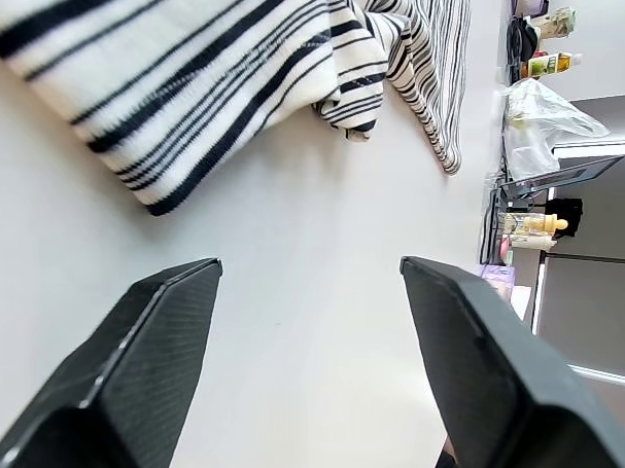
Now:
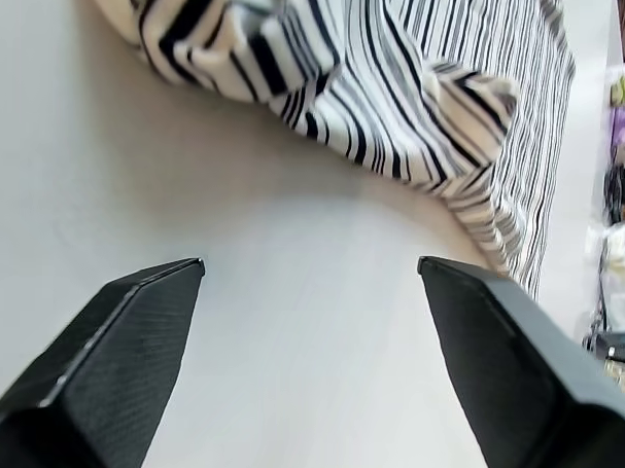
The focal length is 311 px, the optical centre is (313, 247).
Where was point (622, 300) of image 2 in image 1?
[520, 153]
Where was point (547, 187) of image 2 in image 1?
[461, 20]
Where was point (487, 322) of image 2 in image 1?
on the gripper
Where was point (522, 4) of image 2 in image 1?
out of view
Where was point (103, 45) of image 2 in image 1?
out of view
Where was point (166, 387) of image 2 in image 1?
on the gripper
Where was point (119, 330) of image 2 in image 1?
on the gripper
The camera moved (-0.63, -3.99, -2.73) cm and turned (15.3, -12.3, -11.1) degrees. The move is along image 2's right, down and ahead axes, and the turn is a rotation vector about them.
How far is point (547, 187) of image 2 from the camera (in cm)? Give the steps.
In image 1: (461, 20)
Lens distortion: small
Corrected for the turn = (461, 20) rotated by (-15.3, 12.3, 11.1) degrees = (560, 144)
Parallax in y = 144 - 187 = -43 px
Pixels from centre = 144 - 247 = -103 px
Depth = (focal length × move down - pixels from centre × move ahead) / parallax = (311 × (-3.99) - (-103) × (-2.73)) / (-43) = (-1240.89 - 281.19) / (-43) = -1522.08 / (-43) = 35.4 cm
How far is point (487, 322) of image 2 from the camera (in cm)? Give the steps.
In image 1: it moves with the camera, so can't triangulate
Depth ≈ 6.3 cm
